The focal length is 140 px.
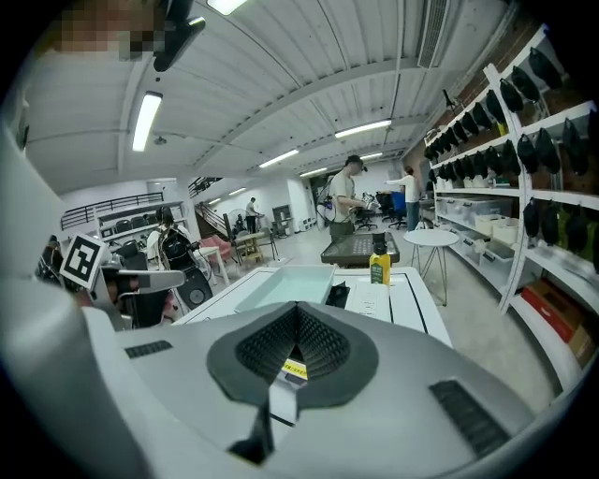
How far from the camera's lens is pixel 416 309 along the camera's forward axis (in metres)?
0.279

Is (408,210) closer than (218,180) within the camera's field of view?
Yes

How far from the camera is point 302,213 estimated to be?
5.793 metres

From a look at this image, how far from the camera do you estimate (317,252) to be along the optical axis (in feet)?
10.796

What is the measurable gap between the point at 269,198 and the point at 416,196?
15.334 ft

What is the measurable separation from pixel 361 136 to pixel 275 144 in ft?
8.024

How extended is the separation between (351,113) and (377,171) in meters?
3.091

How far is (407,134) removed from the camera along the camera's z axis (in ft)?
10.279

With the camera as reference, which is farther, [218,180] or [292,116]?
[218,180]

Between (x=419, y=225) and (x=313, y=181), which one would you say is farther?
(x=313, y=181)

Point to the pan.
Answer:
(285,286)

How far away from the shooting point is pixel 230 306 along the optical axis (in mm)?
474

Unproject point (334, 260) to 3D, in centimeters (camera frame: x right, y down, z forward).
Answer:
(27.6, 19.5, 111.2)

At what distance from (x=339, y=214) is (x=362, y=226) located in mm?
2791

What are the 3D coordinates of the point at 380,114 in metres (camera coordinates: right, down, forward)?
(1.782, -2.711, 2.316)

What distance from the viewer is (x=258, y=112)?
75.01 inches

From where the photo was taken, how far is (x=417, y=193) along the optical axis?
8.537ft

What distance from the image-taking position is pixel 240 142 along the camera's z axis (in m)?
2.779
